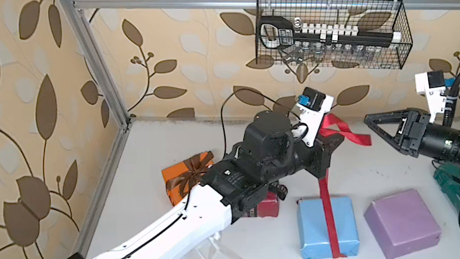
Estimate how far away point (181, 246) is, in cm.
47.8
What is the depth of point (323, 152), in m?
0.61
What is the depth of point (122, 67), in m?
1.11
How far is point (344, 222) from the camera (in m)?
0.90
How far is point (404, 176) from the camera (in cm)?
108.5
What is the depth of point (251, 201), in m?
0.55
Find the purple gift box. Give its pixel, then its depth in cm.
(401, 223), 89.9 cm
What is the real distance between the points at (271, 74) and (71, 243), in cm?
72.6
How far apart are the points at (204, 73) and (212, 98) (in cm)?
9.7
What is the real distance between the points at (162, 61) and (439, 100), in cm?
78.9
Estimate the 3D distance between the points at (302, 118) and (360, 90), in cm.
62.2
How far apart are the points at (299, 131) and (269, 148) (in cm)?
9.8
